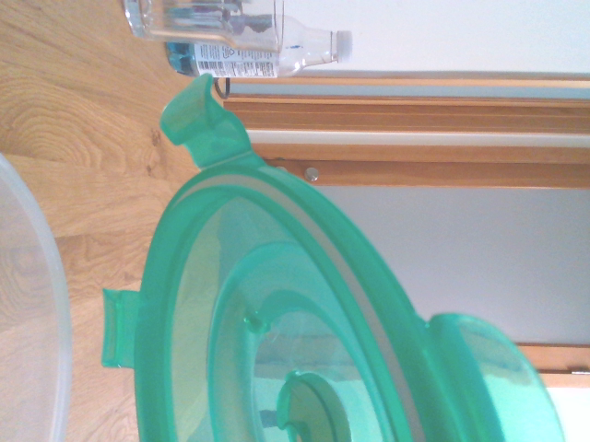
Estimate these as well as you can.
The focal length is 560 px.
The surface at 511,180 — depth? ~257.0cm
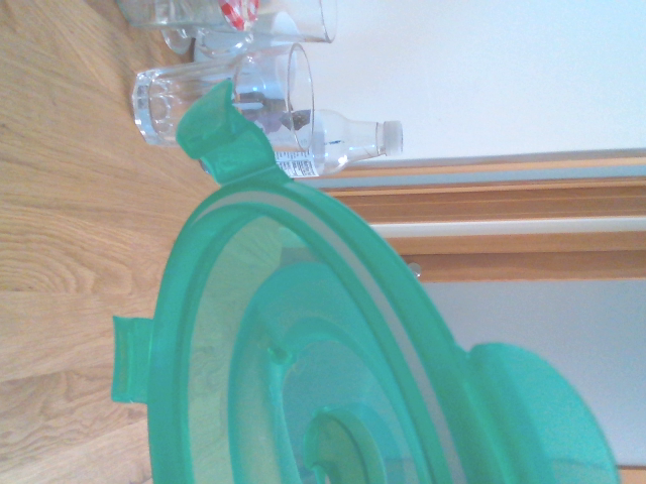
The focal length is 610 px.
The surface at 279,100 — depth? ~53.3cm
